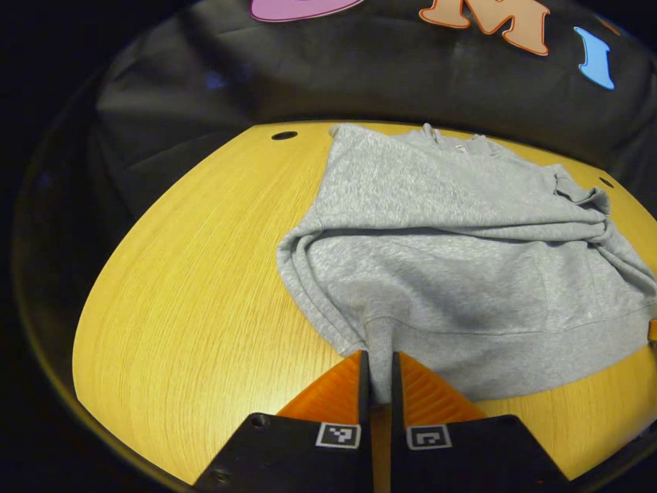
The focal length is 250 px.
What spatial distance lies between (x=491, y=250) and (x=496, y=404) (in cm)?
14.2

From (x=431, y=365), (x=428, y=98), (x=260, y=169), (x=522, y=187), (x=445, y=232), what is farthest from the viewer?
(x=428, y=98)

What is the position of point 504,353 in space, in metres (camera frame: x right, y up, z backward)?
(0.110, -0.079, -0.116)

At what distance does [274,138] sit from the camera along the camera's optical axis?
0.452 metres

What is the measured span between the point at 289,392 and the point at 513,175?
0.375 meters

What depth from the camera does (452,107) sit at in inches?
16.73

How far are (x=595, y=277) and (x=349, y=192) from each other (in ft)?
0.879

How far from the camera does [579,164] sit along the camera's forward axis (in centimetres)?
37.1

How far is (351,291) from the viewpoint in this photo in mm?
159

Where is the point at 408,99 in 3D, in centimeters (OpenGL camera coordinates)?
(15.2, 37.3, -43.8)

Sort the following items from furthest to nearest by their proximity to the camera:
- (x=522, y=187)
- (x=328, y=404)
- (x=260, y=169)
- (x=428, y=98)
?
(x=428, y=98) > (x=260, y=169) > (x=522, y=187) > (x=328, y=404)

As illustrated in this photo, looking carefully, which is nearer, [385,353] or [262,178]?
[385,353]

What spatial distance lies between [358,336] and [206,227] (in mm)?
208

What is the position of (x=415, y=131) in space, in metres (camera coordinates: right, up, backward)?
(0.144, 0.239, -0.386)

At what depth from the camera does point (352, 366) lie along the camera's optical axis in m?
0.114

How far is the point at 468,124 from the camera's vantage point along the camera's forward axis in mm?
445

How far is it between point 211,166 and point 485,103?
581 millimetres

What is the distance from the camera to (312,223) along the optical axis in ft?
0.641

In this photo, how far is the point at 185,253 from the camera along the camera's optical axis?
224 mm

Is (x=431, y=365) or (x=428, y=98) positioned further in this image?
(x=428, y=98)

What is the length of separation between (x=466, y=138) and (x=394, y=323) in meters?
0.487

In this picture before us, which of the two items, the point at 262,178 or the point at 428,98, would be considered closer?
the point at 262,178

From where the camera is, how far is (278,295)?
0.588 feet
